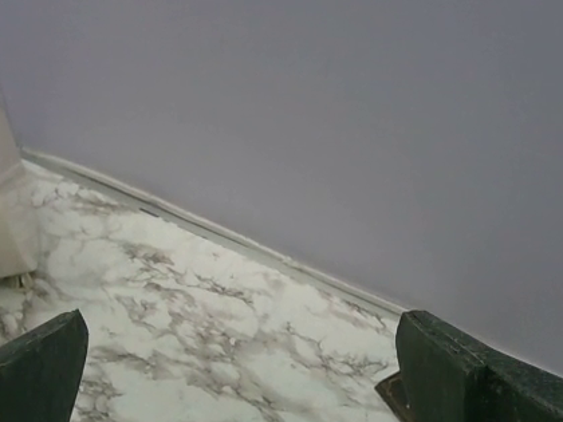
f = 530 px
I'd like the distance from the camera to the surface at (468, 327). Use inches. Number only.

29.3

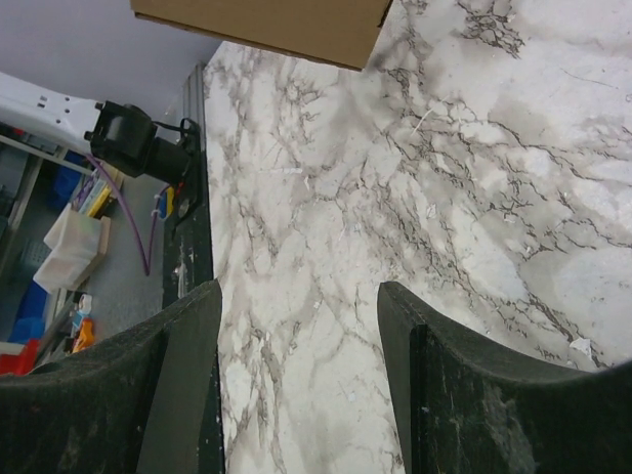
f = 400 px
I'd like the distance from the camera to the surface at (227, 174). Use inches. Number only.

21.7

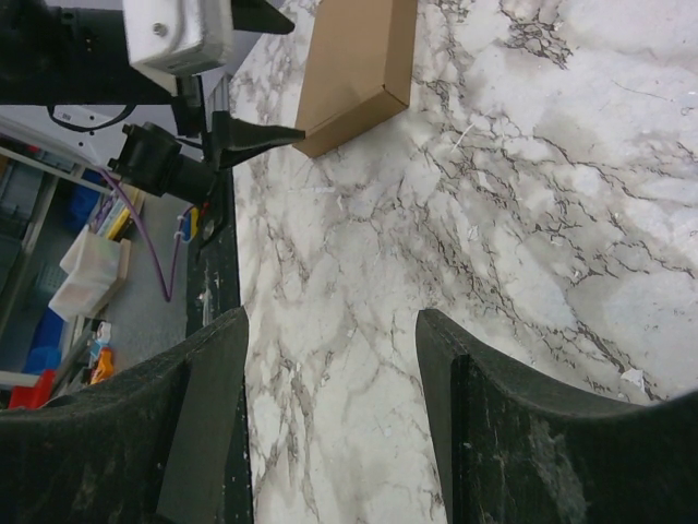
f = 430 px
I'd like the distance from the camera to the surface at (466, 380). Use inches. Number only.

3.6

